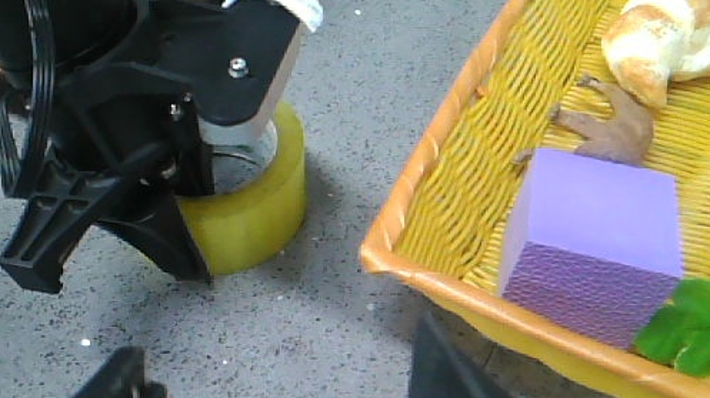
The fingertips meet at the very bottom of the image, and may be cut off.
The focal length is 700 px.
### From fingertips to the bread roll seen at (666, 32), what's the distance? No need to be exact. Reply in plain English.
The Euclidean distance from the gripper fingertips to the bread roll seen at (666, 32) is 397 mm.

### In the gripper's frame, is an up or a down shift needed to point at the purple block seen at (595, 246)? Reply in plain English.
For pointing at the purple block seen at (595, 246), the required vertical shift in the gripper's own frame is down.

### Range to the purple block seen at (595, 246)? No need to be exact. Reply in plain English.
In this image, the depth of the purple block seen at (595, 246) is roughly 288 mm.

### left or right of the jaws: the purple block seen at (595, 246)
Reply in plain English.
The purple block seen at (595, 246) is positioned to the gripper's right.

